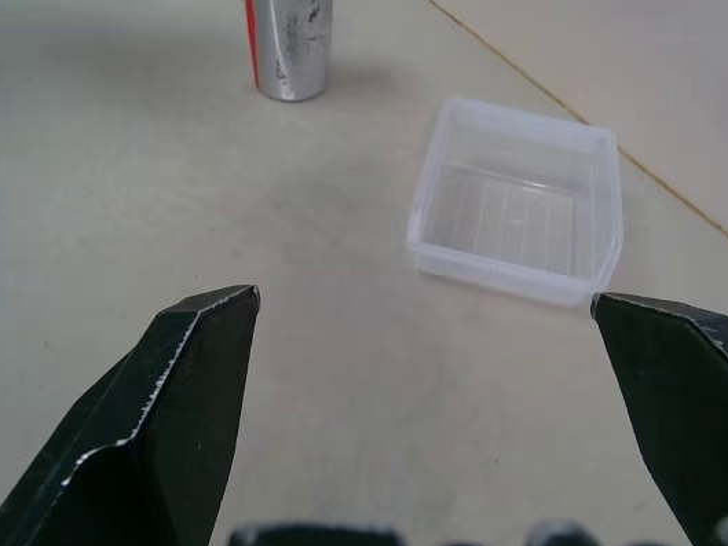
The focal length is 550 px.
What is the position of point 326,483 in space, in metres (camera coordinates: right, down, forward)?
(-0.014, 0.082, 0.215)

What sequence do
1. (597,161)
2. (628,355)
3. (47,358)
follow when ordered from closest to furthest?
(628,355)
(47,358)
(597,161)

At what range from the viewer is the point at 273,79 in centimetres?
35.5

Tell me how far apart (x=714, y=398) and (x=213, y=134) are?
0.325 m

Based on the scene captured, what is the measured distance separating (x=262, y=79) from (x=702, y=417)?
344 mm

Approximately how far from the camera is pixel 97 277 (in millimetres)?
270

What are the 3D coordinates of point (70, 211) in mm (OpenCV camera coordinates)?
(-157, -33, 295)

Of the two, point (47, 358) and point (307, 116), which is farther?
point (307, 116)

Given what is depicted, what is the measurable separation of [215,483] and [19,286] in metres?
0.235

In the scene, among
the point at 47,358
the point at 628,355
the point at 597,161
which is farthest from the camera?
the point at 597,161

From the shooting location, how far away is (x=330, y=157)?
1.107 feet

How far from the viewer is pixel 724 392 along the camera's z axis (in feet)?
0.220

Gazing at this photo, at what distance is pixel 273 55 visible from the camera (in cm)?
34.1

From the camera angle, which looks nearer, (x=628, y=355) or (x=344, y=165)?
(x=628, y=355)

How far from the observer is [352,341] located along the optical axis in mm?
256

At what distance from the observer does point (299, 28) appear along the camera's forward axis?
32.6 centimetres

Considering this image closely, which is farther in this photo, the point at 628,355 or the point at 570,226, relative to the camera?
the point at 570,226

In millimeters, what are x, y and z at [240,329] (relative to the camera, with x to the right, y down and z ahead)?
(-21, 10, 94)

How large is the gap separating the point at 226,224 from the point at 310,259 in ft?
0.168

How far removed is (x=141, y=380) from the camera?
0.217 feet

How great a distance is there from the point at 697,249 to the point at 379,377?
0.205 meters

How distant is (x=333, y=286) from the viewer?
0.276m
